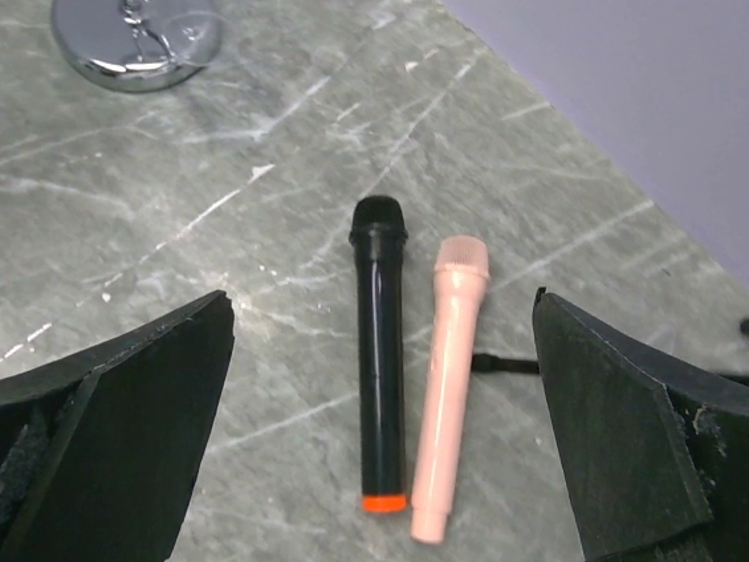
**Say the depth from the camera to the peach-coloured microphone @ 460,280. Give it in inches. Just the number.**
16.7

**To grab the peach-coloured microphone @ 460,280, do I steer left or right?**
right

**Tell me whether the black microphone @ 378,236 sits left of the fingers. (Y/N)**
Y

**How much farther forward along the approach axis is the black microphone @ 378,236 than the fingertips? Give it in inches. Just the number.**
7.5

